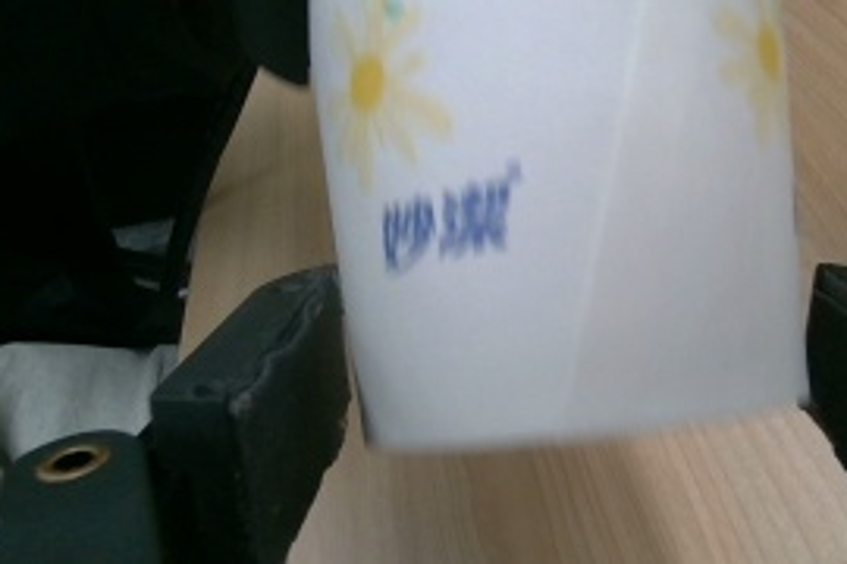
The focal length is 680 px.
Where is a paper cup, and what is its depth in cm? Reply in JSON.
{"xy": [550, 45], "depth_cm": 7.0}
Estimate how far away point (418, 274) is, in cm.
7.5
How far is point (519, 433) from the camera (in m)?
0.085
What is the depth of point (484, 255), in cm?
7.3
